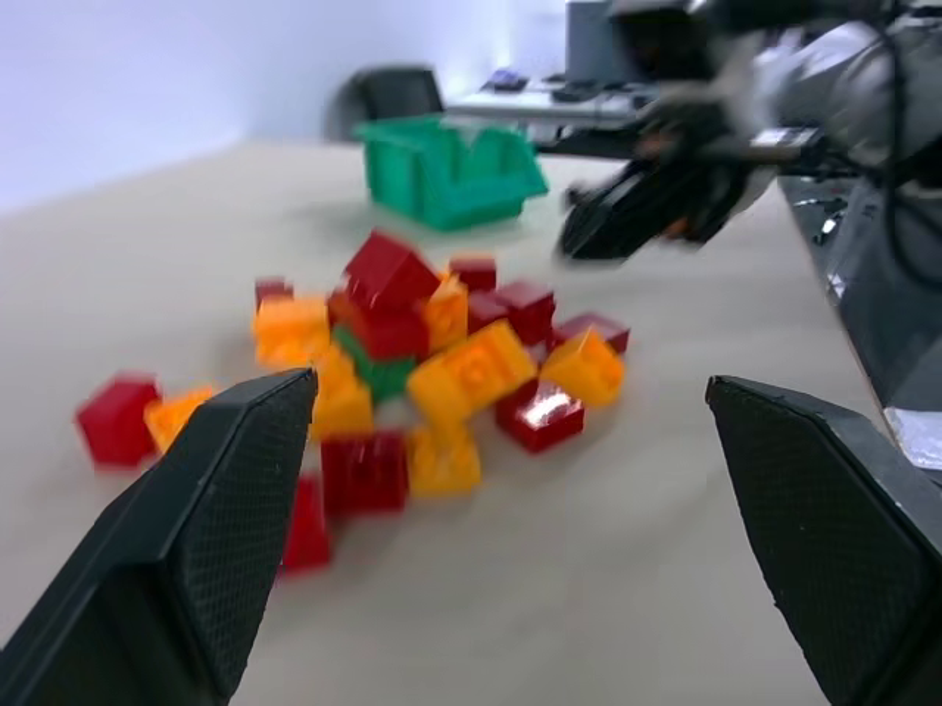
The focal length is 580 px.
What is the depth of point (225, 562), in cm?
6.8
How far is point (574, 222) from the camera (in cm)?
28.9
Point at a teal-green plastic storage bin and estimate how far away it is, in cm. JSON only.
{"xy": [414, 175], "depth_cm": 54.8}
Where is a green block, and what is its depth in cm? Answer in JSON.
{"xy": [384, 378], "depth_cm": 28.6}
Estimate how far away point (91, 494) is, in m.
0.246
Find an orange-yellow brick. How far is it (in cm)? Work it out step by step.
Location: (583, 366)
Endpoints: (572, 394), (605, 342)
Apparent span = √((605 - 572)² + (394 - 342)²) = 62 px
Real span ≈ 3.0 cm
Depth = focal length × real span / apparent span = 580 × 3.0 / 62 = 28.1 cm
